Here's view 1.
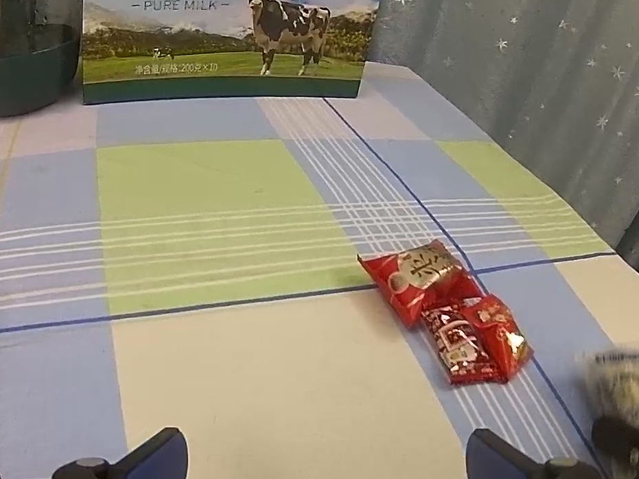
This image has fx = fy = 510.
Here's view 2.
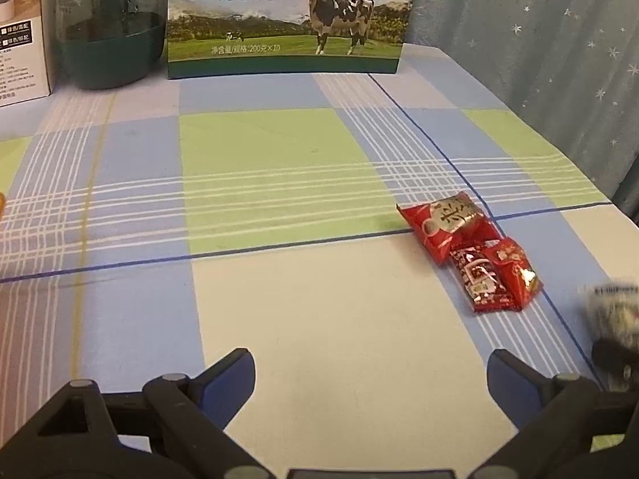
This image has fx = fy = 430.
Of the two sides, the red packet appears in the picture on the right.
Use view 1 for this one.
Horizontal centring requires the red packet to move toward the left.
